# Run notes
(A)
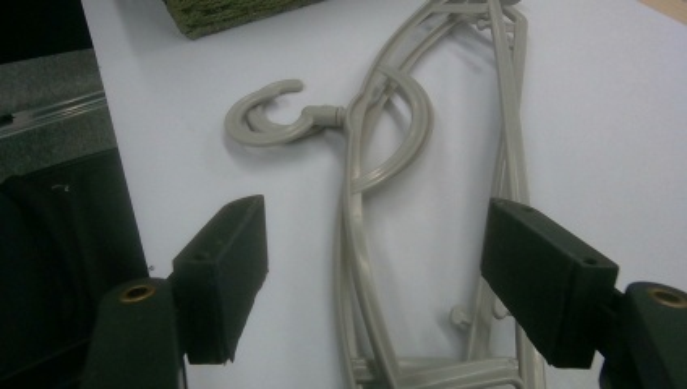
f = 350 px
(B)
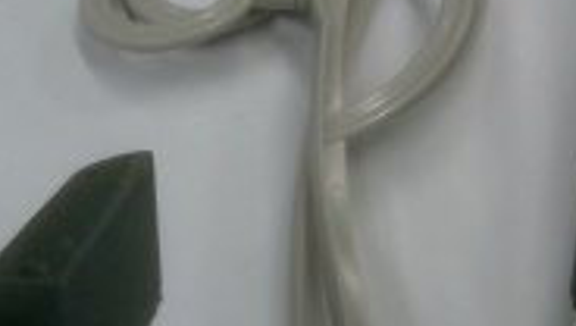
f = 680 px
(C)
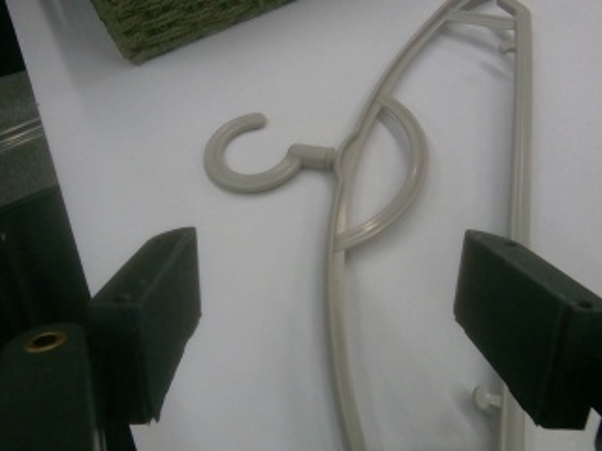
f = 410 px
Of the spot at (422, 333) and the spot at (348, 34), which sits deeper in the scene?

The spot at (348, 34)

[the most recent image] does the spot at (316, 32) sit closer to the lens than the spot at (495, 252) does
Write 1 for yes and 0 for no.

0

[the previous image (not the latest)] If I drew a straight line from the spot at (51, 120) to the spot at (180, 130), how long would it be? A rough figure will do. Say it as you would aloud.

Four centimetres

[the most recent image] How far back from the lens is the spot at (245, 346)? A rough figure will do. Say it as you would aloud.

Twenty centimetres

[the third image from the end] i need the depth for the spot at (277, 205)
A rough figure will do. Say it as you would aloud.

Twenty-two centimetres

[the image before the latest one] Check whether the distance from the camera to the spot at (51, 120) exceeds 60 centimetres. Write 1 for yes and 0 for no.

0

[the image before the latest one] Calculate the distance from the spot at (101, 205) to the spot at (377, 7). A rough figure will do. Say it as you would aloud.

Nineteen centimetres

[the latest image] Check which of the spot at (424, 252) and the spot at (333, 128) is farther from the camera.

The spot at (333, 128)

